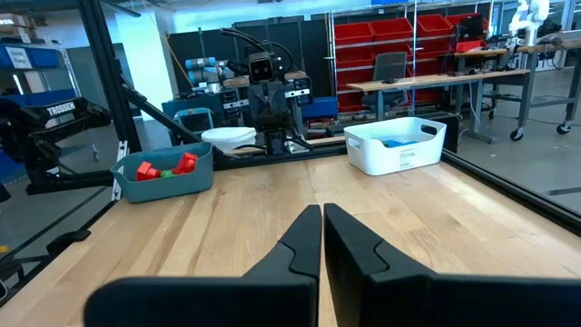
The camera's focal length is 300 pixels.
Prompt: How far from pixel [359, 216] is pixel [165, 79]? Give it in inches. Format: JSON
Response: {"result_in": 186}

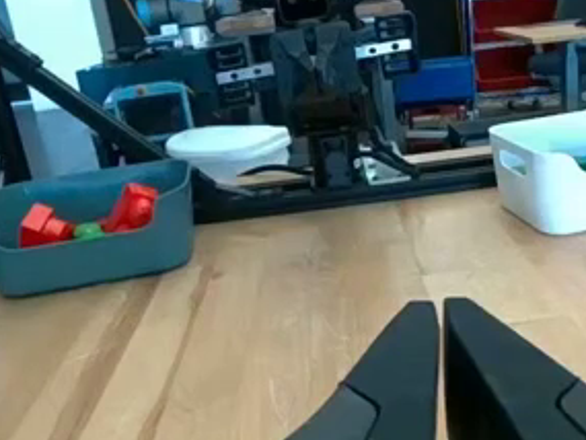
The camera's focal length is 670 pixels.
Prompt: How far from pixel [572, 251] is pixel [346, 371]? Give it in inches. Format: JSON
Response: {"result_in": 10}

